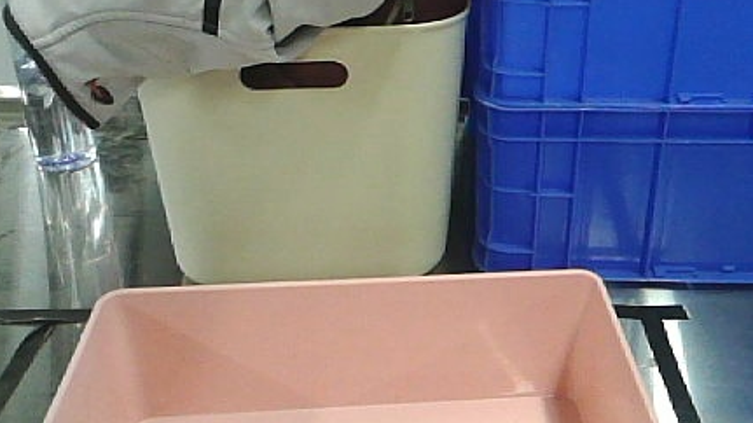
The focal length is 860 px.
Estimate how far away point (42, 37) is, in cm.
51.2
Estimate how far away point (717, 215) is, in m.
0.699
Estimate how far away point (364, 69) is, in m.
0.618
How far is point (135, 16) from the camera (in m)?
0.506
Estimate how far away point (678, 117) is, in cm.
65.2
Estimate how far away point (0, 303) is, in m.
0.706
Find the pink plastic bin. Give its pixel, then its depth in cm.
(451, 418), 58.6 cm
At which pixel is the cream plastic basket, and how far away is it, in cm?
(357, 180), 66.3 cm
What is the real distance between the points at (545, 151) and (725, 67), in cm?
14.7
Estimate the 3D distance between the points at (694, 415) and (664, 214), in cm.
16.5
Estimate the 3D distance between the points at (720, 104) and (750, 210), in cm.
10.6
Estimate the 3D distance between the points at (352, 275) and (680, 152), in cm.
27.9
